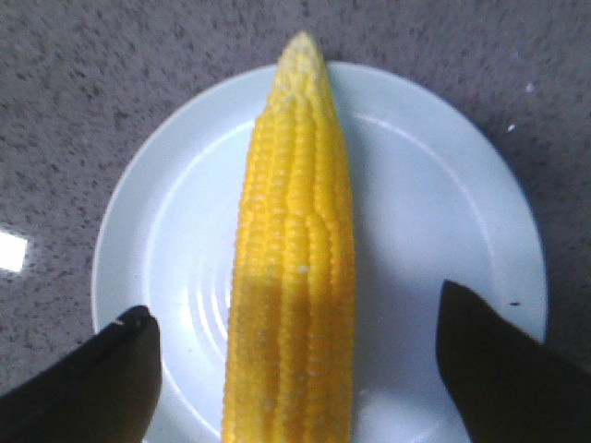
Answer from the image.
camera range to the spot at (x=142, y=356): 0.105 meters
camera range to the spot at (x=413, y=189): 0.191 meters
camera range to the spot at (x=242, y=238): 0.165 meters
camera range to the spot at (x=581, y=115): 0.185 meters
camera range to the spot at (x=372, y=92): 0.187 meters
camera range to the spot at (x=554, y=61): 0.189 meters
